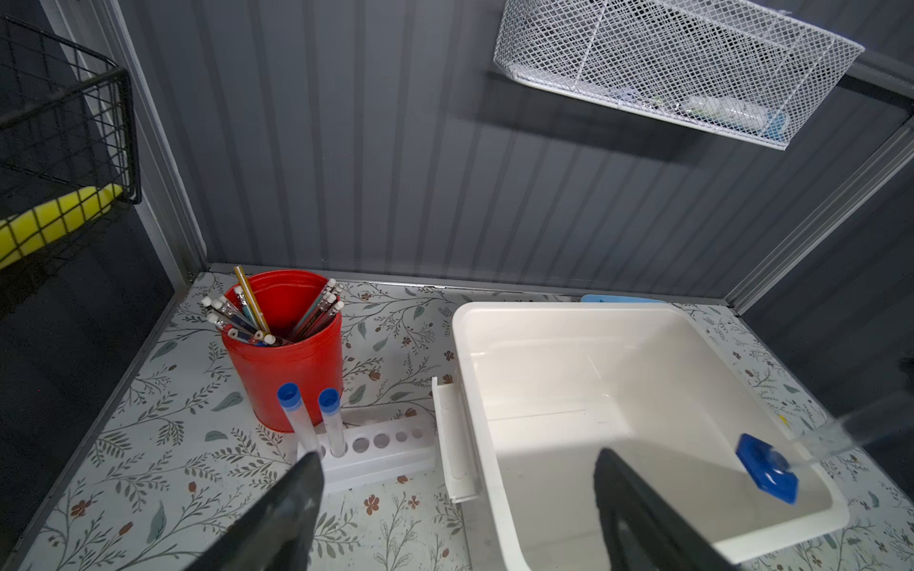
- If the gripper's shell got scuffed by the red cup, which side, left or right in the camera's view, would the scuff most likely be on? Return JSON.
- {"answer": "left"}
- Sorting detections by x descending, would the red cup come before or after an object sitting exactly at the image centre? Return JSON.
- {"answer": "after"}
